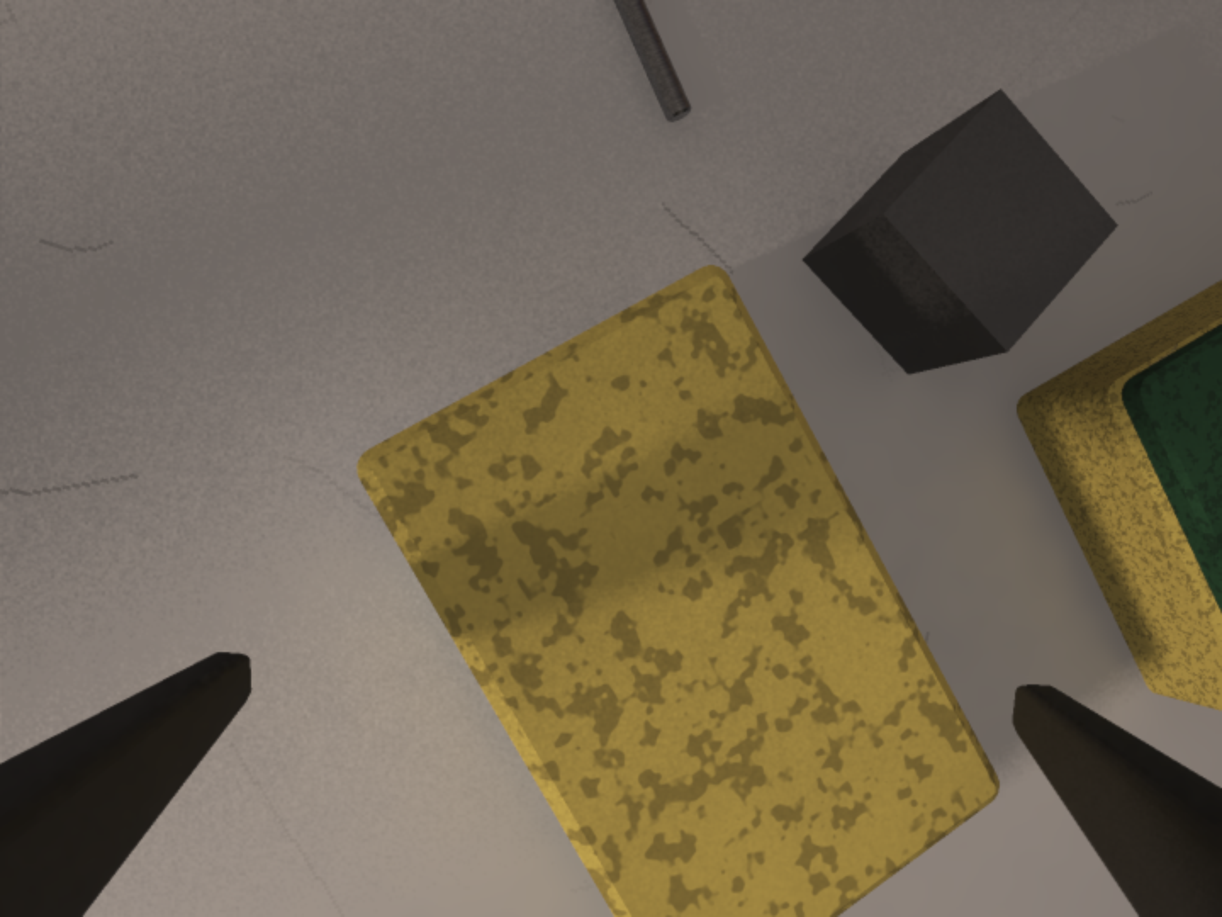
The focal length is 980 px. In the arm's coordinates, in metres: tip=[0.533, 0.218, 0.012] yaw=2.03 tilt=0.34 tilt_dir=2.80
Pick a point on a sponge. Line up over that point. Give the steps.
Sponge: at (683, 618)
Going straight down, the gripper lands at: (608, 674)
Error right in the image: about 0.010 m
Error up in the image: about 0.007 m
Image right, in the arm's axes = (cos(yaw), sin(yaw)) = (cos(2.03), sin(2.03)) = (-0.443, 0.896)
Image up, in the arm's axes = (-sin(yaw), cos(yaw)) = (-0.896, -0.443)
Move = error right * image right + error up * image up = 0.010 * (-0.443, 0.896) + 0.007 * (-0.896, -0.443) = (-0.011, 0.006) m
Goal = tip + move = (0.533, 0.218) + (-0.011, 0.006) = (0.522, 0.224) m
Distance to move = sqrt((-0.011)^2 + 0.006^2) = 0.013 m
Lined up before moving (within 0.02 m)? 0.013 < 0.02, so yes
